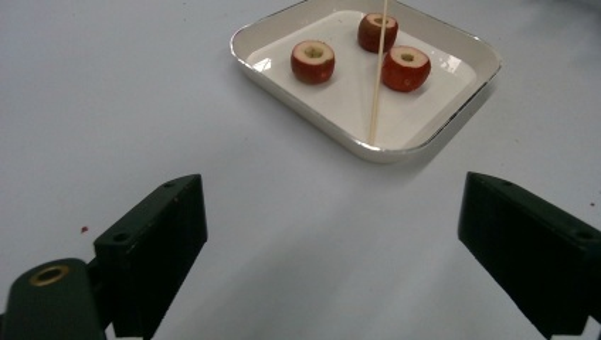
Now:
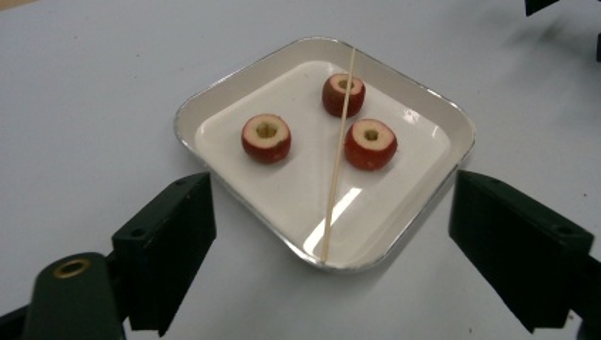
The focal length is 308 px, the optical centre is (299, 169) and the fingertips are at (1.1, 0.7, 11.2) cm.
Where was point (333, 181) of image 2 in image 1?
[373, 99]
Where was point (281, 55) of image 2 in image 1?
[319, 1]
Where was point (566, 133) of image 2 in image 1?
[582, 71]
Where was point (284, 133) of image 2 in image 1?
[329, 55]
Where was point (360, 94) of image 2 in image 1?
[394, 29]
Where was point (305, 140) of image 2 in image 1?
[345, 69]
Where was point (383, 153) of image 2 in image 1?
[419, 71]
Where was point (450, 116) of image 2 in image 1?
[475, 51]
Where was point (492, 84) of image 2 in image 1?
[512, 32]
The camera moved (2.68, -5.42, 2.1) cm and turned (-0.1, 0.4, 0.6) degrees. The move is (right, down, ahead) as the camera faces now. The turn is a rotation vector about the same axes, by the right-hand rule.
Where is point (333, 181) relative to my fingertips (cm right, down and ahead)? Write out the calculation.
Match in image 1: (373, 99)
Lens distortion: small
Corrected for the turn = (373, 99) rotated by (0.1, -0.4, -0.6) degrees = (370, 98)
Disparity in y = 98 - 181 = -83 px
Pixels from centre = 98 - 169 = -71 px
Depth = (focal length * move down - pixels from centre * move ahead) / disparity = (308 * (-5.42) - (-71) * 2.1) / (-83) = (-1669.36 - (-149.1)) / (-83) = -1520.26 / (-83) = 18.3 cm
Right of the camera = (x - centre x) * depth / focal length = (333 - 299) * 18.3 / 308 = 2.0 cm
Down from the camera = (y - centre y) * depth / focal length = (181 - 169) * 18.3 / 308 = 0.7 cm
From the fingertips = (right, down, depth) - fingertips = (2.0, 0.7, 18.3) - (1.1, 0.7, 11.2) = (0.9, 0.0, 7.1) cm
Between the fingers? no
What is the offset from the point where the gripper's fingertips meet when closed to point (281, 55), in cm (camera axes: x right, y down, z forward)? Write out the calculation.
Match in image 1: (319, 1)
Lens distortion: small
Corrected for the turn = (319, 1) rotated by (0.1, -0.4, -0.6) degrees = (315, 0)
Disparity in y = 0 - 55 = -55 px
Pixels from centre = 0 - 169 = -169 px
Depth = (focal length * move down - pixels from centre * move ahead) / disparity = (308 * (-5.42) - (-169) * 2.1) / (-55) = (-1669.36 - (-354.9)) / (-55) = -1314.46 / (-55) = 23.9 cm
Right of the camera = (x - centre x) * depth / focal length = (281 - 299) * 23.9 / 308 = -1.4 cm
Down from the camera = (y - centre y) * depth / focal length = (55 - 169) * 23.9 / 308 = -8.8 cm
From the fingertips = (right, down, depth) - fingertips = (-1.4, -8.8, 23.9) - (1.1, 0.7, 11.2) = (-2.5, -9.5, 12.7) cm
Between the fingers? no
